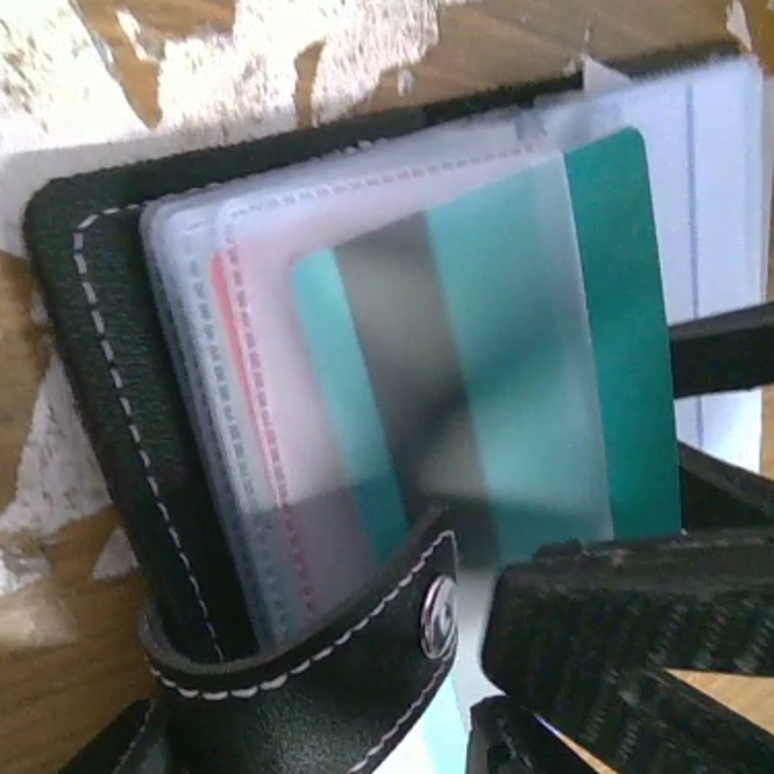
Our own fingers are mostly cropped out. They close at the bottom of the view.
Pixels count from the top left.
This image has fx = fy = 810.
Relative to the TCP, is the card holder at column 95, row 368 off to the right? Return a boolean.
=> False
